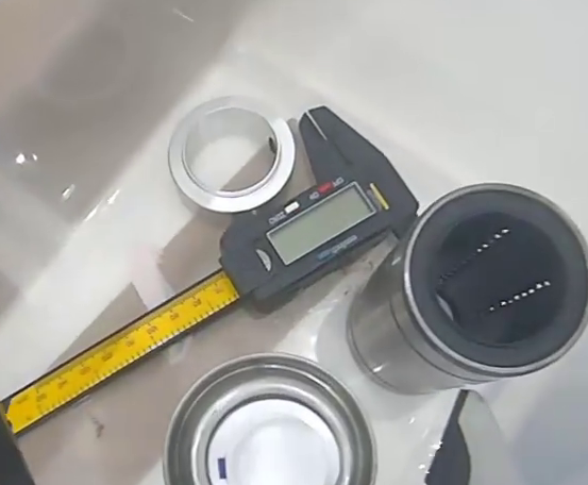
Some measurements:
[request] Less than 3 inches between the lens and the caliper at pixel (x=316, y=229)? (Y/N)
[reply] N
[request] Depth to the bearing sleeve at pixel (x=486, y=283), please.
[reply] 6.1 inches
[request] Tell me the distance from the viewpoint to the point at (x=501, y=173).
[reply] 9.1 inches
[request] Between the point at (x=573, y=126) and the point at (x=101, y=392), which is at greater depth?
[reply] the point at (x=573, y=126)
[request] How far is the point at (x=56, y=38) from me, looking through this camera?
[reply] 5.8 inches
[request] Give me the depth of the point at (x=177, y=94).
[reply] 8.9 inches
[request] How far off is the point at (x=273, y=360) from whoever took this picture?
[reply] 7.6 inches
